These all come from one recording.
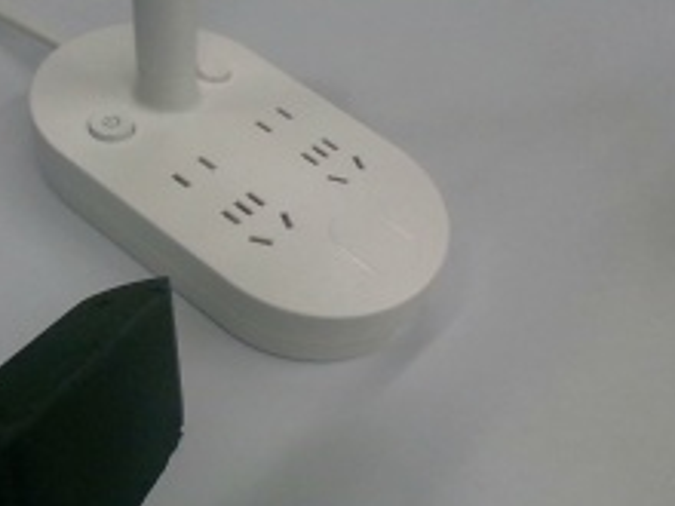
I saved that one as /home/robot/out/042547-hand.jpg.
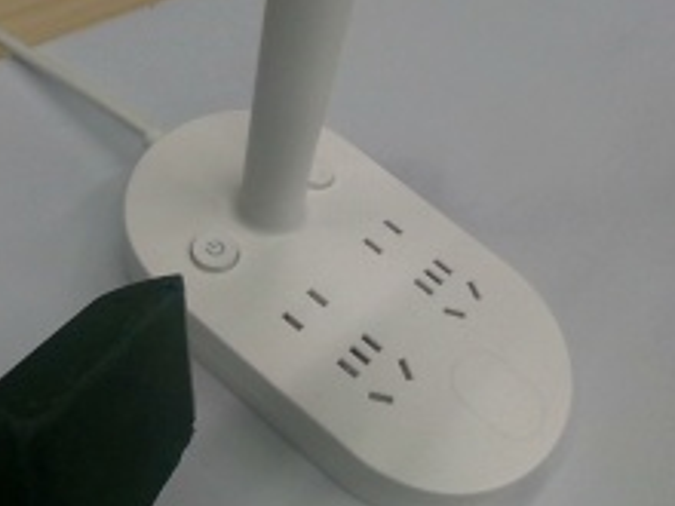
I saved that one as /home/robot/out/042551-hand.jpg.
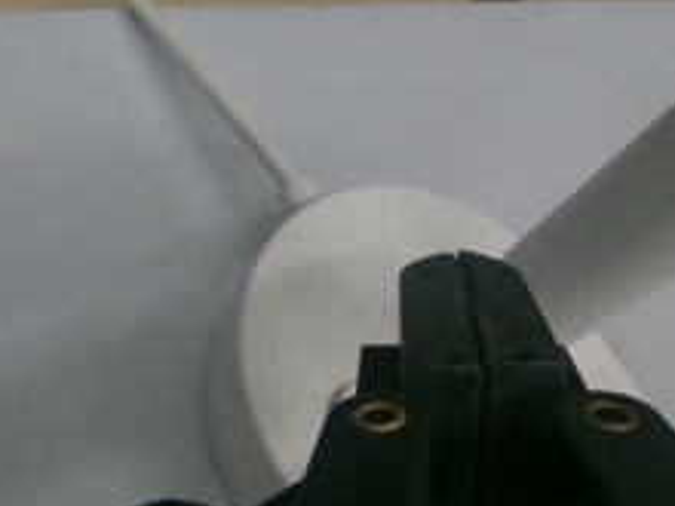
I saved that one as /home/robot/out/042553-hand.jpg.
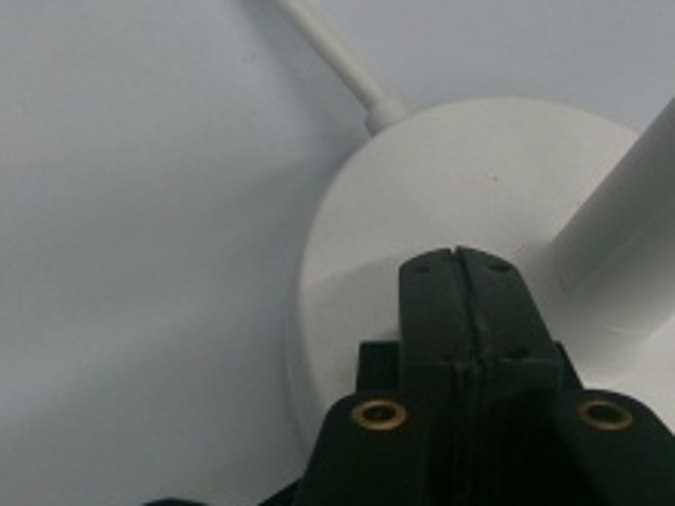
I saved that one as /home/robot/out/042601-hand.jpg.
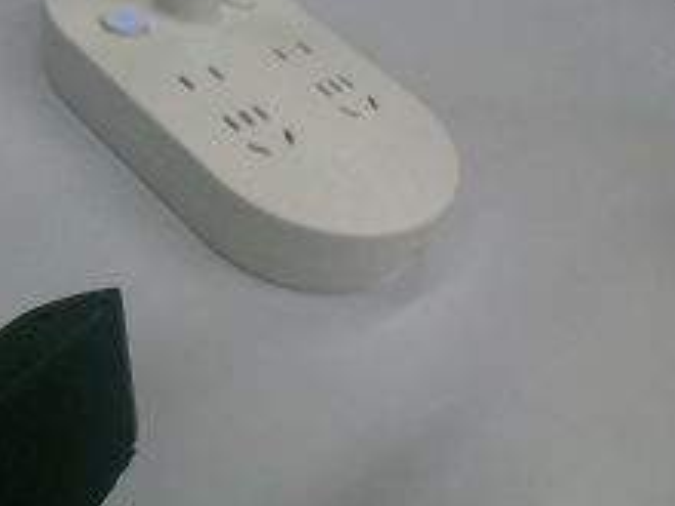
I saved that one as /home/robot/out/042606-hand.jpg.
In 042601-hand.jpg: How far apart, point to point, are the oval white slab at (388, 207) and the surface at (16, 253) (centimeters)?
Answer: 7.8
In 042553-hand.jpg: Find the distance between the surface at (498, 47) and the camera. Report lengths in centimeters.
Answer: 29.0
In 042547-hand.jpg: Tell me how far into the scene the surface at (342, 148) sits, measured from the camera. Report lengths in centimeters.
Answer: 27.2
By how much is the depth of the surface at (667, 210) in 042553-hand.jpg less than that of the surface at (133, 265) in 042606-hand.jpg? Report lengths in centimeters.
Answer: 12.2
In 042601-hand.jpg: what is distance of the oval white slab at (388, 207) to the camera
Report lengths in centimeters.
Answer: 12.4
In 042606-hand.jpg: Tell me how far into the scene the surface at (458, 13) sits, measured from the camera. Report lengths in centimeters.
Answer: 39.5
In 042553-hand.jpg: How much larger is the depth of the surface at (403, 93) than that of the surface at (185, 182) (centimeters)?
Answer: 5.9
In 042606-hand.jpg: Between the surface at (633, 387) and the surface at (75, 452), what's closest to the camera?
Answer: surface at (75, 452)
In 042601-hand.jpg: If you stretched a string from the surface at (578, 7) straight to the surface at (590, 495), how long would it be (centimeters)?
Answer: 18.6
